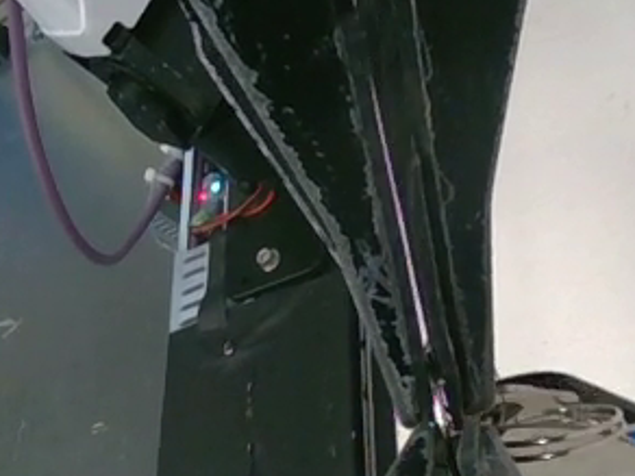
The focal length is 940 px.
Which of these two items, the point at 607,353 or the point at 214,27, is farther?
the point at 607,353

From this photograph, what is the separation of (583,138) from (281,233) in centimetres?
18.4

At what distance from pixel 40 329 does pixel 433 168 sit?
57.7 cm

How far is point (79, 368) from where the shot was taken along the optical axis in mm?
617

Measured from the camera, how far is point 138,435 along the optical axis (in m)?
0.557

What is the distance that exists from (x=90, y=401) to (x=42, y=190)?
0.205 m

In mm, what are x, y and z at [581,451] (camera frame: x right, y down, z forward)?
(46, 37, 158)

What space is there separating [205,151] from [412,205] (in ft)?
1.571

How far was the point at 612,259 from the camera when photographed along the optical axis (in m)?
0.427

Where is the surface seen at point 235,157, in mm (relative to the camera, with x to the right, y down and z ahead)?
(-46, -47, 587)

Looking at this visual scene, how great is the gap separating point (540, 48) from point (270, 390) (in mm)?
238

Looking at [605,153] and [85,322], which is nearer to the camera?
[605,153]

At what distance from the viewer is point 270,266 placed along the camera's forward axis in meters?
0.549

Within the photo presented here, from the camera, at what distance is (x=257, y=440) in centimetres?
50.1

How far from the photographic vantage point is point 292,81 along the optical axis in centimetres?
11.6

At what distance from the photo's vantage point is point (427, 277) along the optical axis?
131mm

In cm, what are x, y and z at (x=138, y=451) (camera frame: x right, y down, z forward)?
(-10.1, 12.3, 55.0)

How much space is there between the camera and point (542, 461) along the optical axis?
0.155 m

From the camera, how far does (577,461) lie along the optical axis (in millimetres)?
159

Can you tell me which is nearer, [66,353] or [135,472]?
[135,472]

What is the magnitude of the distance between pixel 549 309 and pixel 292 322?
153 millimetres

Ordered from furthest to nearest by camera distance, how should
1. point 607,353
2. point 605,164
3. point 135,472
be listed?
point 135,472 → point 605,164 → point 607,353

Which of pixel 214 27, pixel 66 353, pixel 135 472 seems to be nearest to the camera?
pixel 214 27
